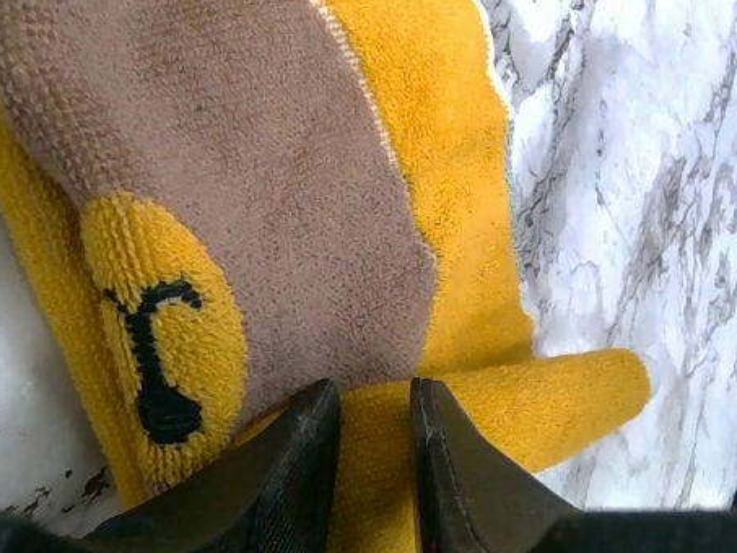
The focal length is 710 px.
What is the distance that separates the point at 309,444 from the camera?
0.363 ft

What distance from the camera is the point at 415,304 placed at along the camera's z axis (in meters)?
0.159

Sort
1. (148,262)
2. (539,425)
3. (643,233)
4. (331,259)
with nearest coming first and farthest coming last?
(148,262) → (331,259) → (539,425) → (643,233)

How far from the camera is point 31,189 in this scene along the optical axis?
10.2cm

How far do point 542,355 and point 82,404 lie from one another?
0.538ft

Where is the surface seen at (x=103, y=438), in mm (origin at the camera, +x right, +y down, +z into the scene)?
(-41, 25, 112)

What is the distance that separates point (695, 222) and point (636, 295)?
0.090m

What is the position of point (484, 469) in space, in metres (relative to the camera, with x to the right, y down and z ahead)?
(0.015, 0.026, 0.092)

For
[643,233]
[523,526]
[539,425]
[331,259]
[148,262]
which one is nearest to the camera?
[523,526]

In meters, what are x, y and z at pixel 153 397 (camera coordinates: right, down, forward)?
(-0.032, 0.018, 0.106)

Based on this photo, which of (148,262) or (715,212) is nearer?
(148,262)

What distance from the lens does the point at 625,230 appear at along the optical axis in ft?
0.962

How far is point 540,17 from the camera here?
9.54 inches

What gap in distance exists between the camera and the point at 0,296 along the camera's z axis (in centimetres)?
11.1

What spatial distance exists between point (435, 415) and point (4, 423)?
0.068 metres

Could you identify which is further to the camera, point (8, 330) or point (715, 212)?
point (715, 212)

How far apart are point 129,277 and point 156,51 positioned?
37 millimetres

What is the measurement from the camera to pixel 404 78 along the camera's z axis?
0.507 feet

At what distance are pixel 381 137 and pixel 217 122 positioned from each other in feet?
0.136

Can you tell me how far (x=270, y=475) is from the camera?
9.1 cm

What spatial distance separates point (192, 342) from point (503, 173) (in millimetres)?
108

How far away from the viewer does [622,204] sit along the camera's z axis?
292 mm

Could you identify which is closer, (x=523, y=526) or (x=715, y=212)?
(x=523, y=526)
